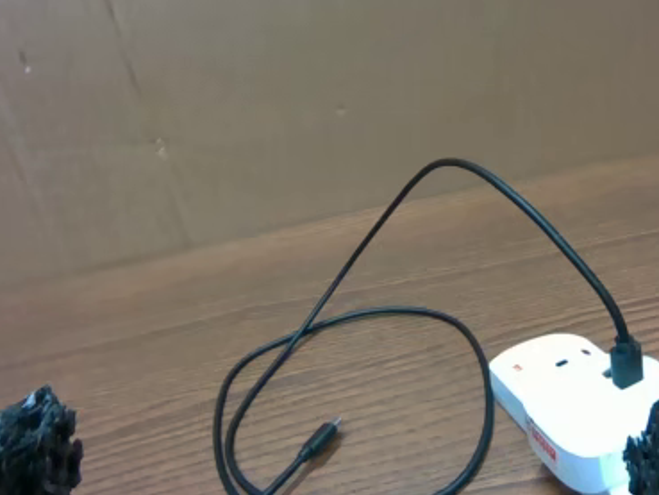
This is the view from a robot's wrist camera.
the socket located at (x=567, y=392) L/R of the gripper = right
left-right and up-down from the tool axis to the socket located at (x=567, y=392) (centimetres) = right by 9 and down by 12
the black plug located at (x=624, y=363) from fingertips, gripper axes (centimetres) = right by 11, down by 10 and forward by 13
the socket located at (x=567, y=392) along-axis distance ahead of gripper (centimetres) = 14
